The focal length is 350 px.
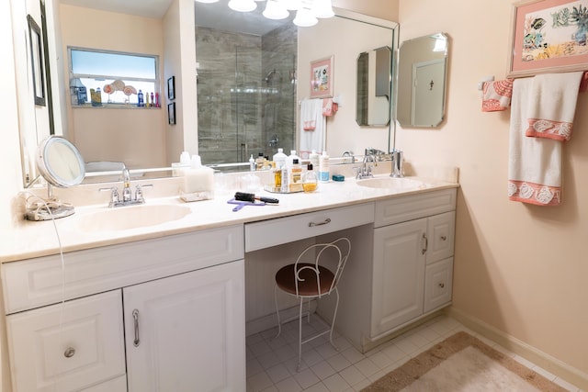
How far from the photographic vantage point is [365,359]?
186cm

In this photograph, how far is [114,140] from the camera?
1.57 m

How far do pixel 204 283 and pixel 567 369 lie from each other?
1794 mm

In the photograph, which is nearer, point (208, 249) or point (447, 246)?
point (208, 249)

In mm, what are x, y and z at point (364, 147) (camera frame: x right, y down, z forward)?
(493, -342, 2467)

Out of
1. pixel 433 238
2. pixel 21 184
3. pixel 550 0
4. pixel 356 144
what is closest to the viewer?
pixel 21 184

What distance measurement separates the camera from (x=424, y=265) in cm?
205

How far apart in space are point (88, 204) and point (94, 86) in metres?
0.51

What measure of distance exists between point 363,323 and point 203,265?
1.03m

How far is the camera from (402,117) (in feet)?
8.08

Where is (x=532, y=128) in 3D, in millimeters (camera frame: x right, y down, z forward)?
(1118, -315, 1649)

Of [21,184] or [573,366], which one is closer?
[21,184]

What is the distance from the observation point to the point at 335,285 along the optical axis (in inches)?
73.6

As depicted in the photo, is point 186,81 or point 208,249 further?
point 186,81

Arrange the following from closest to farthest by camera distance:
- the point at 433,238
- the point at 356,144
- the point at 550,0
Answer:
the point at 550,0 < the point at 433,238 < the point at 356,144

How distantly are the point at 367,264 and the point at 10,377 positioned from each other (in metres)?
1.47

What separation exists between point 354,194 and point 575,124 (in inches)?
41.3

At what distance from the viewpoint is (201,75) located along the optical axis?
1.76 metres

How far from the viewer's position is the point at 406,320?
2.01 metres

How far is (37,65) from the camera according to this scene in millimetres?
1358

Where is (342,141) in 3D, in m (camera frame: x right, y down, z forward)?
(0.33, -0.37, 2.39)

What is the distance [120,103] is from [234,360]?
122cm

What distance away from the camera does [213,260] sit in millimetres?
1299
